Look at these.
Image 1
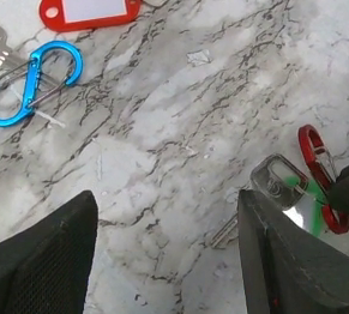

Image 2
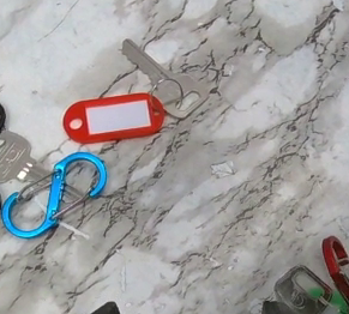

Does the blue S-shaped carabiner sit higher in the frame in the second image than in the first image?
no
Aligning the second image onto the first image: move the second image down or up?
up
